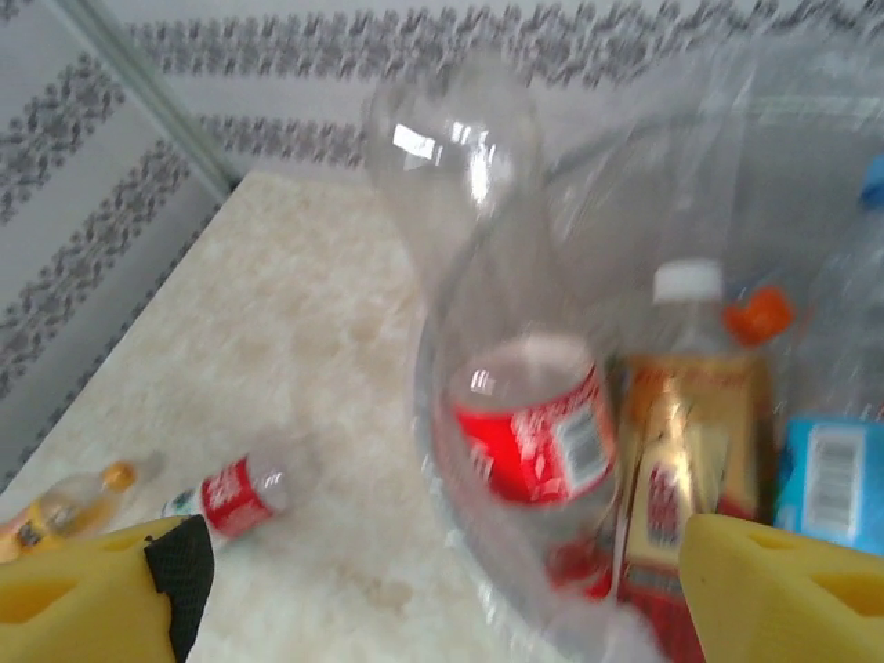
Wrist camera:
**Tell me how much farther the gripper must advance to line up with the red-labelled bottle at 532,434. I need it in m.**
0.107 m.

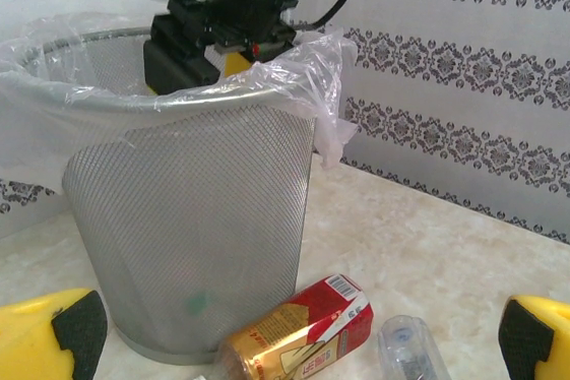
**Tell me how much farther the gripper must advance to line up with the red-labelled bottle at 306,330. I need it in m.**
0.184 m.

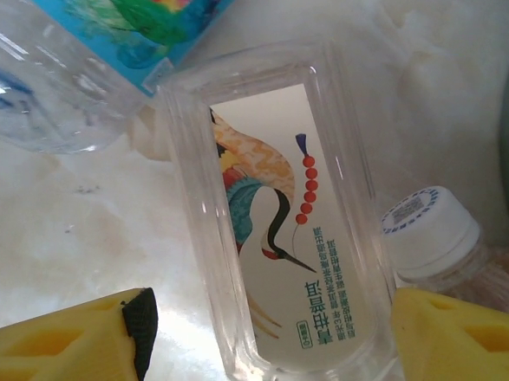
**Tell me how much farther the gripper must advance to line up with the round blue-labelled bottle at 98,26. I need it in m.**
0.026 m.

